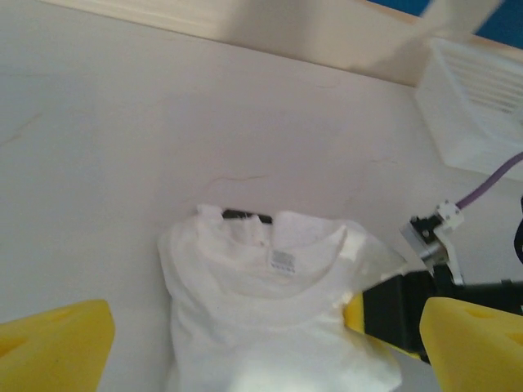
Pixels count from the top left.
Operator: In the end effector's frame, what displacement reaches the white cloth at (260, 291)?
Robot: left by 4 mm / down by 127 mm / forward by 149 mm
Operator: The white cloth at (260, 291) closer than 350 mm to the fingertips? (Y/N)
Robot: Y
